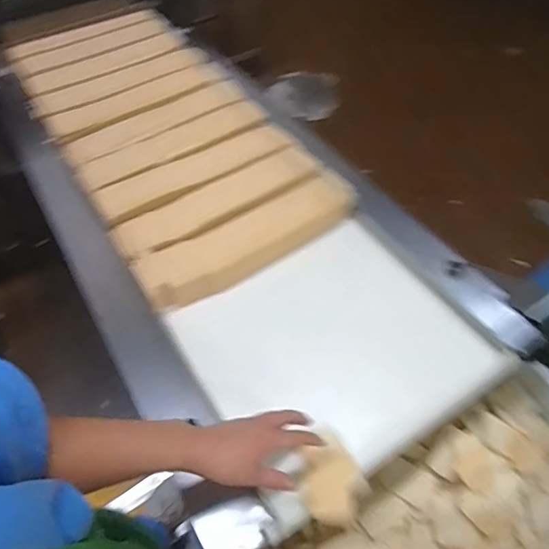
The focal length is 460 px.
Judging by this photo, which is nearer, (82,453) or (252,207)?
(82,453)

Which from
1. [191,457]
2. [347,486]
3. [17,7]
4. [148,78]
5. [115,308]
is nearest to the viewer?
[191,457]

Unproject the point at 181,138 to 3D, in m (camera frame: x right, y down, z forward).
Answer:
(-0.191, -0.279, 0.919)

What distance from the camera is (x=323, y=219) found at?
31.13 inches

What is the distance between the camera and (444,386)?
69.2 centimetres

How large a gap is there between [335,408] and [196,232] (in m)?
0.349

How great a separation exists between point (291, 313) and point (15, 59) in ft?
3.187

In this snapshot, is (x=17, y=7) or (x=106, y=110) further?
(x=17, y=7)

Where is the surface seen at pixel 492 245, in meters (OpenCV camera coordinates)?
(1.098, -0.156, 2.428)

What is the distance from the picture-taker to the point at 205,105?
38.67 inches

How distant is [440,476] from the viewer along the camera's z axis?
2.522 ft

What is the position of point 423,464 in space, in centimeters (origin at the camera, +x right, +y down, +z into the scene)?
(23.4, 29.9, 77.8)

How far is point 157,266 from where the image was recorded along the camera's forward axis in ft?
2.373

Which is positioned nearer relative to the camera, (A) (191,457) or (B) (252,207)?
(A) (191,457)

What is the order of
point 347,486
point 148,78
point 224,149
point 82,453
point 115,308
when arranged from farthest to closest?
1. point 148,78
2. point 224,149
3. point 115,308
4. point 347,486
5. point 82,453

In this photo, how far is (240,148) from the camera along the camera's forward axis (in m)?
0.896

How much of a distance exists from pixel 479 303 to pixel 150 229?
53.8 cm

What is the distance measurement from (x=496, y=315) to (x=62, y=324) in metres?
1.593

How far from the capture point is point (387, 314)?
2.452 feet

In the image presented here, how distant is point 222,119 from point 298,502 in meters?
0.720

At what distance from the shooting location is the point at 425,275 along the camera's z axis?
0.769 meters

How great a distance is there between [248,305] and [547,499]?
1.766 ft

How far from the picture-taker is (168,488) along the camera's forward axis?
1.331m
